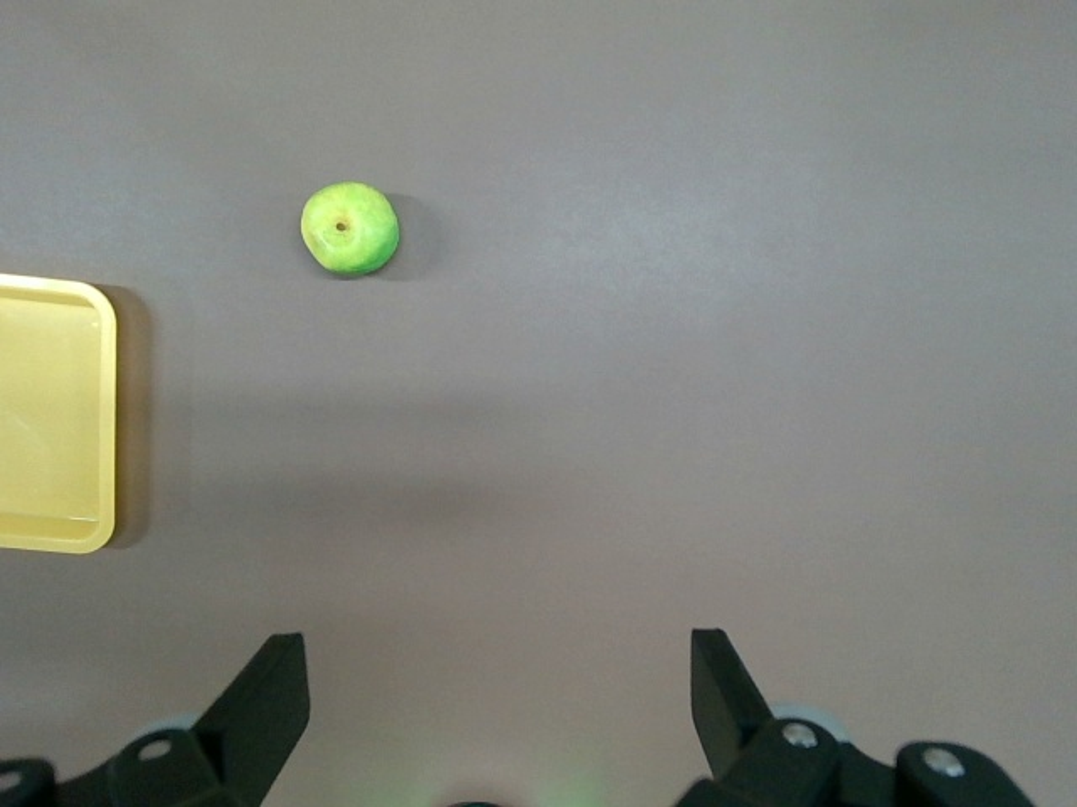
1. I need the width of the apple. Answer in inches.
About 3.2 in.
